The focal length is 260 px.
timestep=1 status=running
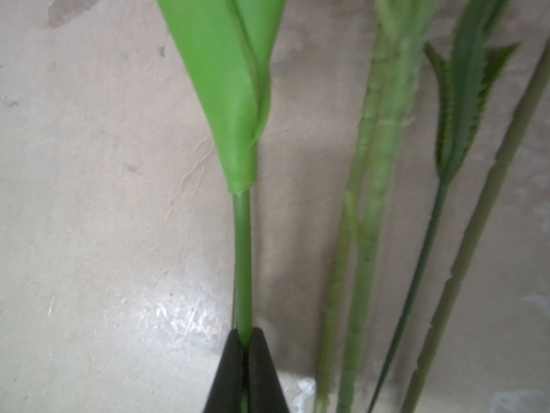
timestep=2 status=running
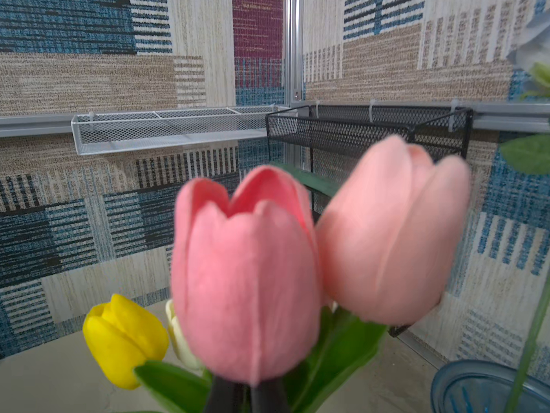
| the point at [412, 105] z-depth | 45.1 centimeters |
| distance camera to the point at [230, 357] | 7.1 centimeters |
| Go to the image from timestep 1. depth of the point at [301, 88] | 10.8 centimeters |
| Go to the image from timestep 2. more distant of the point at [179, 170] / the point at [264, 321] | the point at [179, 170] |
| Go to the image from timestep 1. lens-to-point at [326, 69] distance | 10.7 centimeters |
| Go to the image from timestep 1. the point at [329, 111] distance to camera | 10.8 centimeters |
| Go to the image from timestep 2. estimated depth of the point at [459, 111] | 37.7 centimeters |
